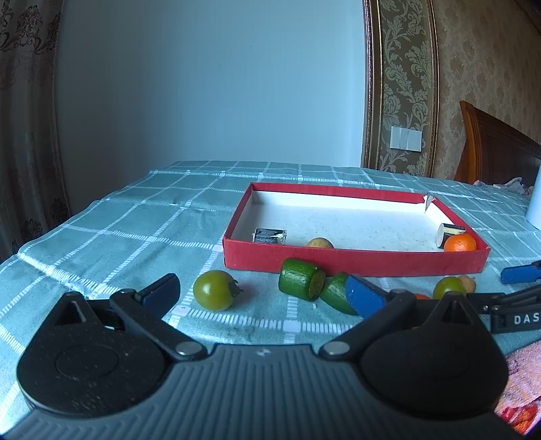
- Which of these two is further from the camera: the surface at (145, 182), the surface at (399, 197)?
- The surface at (145, 182).
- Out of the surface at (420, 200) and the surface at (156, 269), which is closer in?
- The surface at (156, 269).
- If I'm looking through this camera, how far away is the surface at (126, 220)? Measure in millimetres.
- About 339 millimeters.
